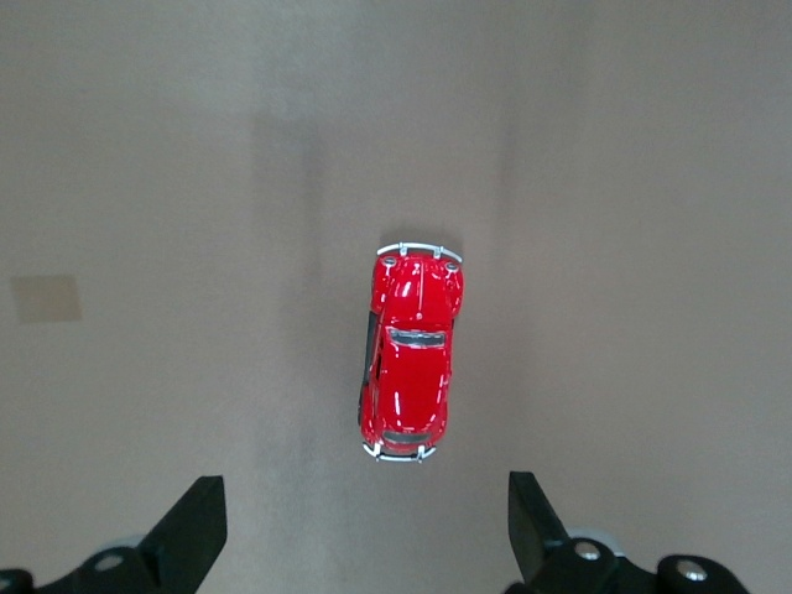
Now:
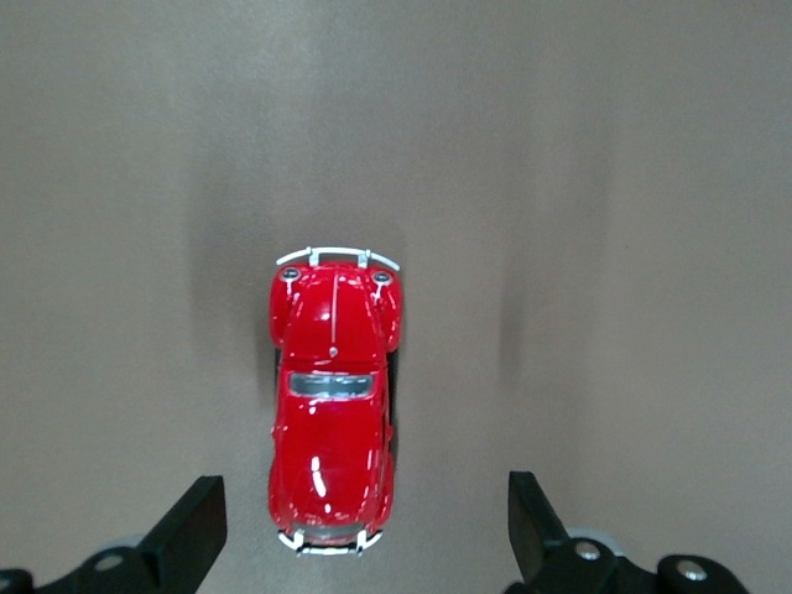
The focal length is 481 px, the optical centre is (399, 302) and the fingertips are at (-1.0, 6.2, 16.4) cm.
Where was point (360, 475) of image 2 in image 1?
[432, 402]
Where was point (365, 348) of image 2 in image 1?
[440, 315]
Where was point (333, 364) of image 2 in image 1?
[418, 324]
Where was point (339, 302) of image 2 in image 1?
[425, 282]
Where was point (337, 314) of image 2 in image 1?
[423, 291]
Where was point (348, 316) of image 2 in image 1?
[430, 292]
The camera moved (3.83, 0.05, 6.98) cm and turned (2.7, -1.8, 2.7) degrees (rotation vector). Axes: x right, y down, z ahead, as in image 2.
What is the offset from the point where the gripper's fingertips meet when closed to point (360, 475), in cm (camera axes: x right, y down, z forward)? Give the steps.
Match in image 1: (432, 402)
Lens distortion: small
With the camera's turn undone = (432, 402) rotated by (-2.7, 1.8, -2.7) degrees = (453, 424)
Parallax in x = 453 - 360 = 93 px
Pixels from centre = 453 - 399 = 54 px
Depth = (focal length × move right - pixels from centre × move ahead) / parallax = (481 × 3.83 - 54 × 6.98) / 93 = (1842.23 - 376.92) / 93 = 1465.31 / 93 = 15.8 cm
Right of the camera = (x - centre x) × depth / focal length = (360 - 399) × 15.8 / 481 = -1.3 cm
Down from the camera = (y - centre y) × depth / focal length = (475 - 302) × 15.8 / 481 = 5.7 cm
Offset = (right, down, depth) - fingertips = (-1.3, 5.7, 15.8) - (-1.0, 6.2, 16.4) = (-0.3, -0.5, -0.6) cm
Between the fingers? yes
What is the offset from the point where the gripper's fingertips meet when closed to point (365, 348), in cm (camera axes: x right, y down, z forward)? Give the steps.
Match in image 1: (440, 315)
Lens distortion: small
With the camera's turn undone = (440, 315) rotated by (-2.7, 1.8, -2.7) degrees = (456, 335)
Parallax in x = 456 - 365 = 91 px
Pixels from centre = 456 - 399 = 57 px
Depth = (focal length × move right - pixels from centre × move ahead) / parallax = (481 × 3.83 - 57 × 6.98) / 91 = (1842.23 - 397.86) / 91 = 1444.37 / 91 = 15.9 cm
Right of the camera = (x - centre x) × depth / focal length = (365 - 399) × 15.9 / 481 = -1.1 cm
Down from the camera = (y - centre y) × depth / focal length = (348 - 302) × 15.9 / 481 = 1.5 cm
Offset = (right, down, depth) - fingertips = (-1.1, 1.5, 15.9) - (-1.0, 6.2, 16.4) = (-0.1, -4.7, -0.5) cm
Between the fingers? no
